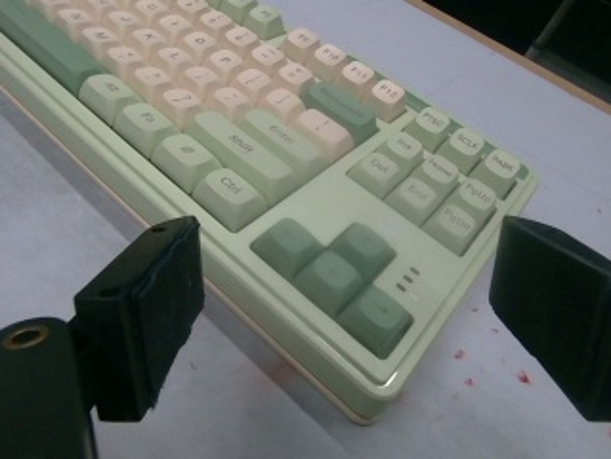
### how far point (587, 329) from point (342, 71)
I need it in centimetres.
The distance is about 17.0 centimetres.

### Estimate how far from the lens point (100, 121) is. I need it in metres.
Estimated at 0.165 metres.

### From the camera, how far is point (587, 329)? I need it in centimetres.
Its depth is about 7.2 centimetres.

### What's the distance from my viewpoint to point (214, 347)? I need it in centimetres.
It's 13.9 centimetres away.

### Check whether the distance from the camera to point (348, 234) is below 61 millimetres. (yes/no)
no

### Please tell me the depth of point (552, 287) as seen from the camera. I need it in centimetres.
Point (552, 287) sits about 8.1 centimetres away.

